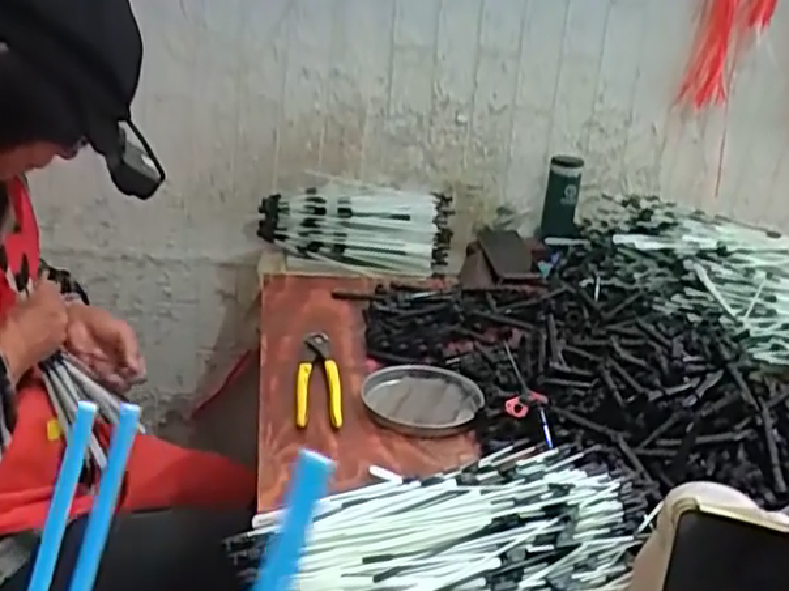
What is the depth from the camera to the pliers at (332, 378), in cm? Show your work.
Edges: (306, 336), (306, 426)
Actual span across the view ≈ 10.3 cm
Apparent span = 426 - 336 = 90 px
Focal length ≈ 780 px
Distance = focal length * actual span / apparent span = 780 * 10.3 / 90 = 89.3 cm
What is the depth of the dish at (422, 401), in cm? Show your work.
Edges: (360, 388), (483, 408)
Actual span across the view ≈ 13.8 cm
Apparent span = sqrt((483 - 360)^2 + (408 - 388)^2) = 125 px
Distance = focal length * actual span / apparent span = 780 * 13.8 / 125 = 86.1 cm
